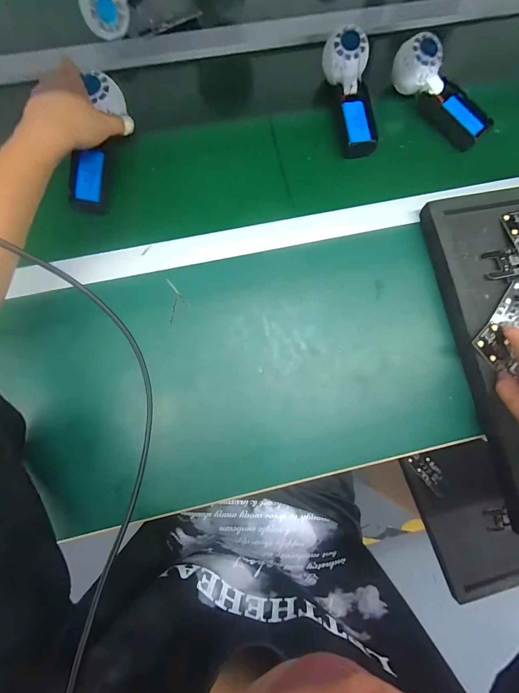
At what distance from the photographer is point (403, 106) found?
1.566ft

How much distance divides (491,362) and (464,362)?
2.7 centimetres

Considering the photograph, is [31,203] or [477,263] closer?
[31,203]

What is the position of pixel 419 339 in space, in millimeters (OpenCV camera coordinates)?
(209, -9, 388)

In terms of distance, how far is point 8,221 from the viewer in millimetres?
277

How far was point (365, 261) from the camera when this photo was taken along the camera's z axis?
39.8cm

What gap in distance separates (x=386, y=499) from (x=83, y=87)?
1245 millimetres

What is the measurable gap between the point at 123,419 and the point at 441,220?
50.3cm

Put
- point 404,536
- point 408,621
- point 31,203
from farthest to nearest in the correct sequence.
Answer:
point 404,536, point 31,203, point 408,621

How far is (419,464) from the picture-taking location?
0.560m

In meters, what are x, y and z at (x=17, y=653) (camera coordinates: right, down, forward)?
(-0.137, 0.173, 0.161)

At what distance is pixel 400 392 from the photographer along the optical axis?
1.237ft

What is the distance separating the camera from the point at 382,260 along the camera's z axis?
401mm

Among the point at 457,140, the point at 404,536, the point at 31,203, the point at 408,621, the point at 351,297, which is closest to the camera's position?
the point at 408,621

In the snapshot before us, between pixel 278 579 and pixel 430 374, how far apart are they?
11.69 inches

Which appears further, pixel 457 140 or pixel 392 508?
pixel 392 508

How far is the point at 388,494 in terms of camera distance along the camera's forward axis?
1.004 metres

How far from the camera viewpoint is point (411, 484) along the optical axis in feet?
1.861

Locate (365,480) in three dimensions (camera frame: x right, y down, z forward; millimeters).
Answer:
(374, 479, 1043)

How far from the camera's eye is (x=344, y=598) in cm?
31.7

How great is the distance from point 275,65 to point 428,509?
1361 mm

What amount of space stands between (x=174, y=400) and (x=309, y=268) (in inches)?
9.78

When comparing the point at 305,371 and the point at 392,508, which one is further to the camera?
the point at 392,508
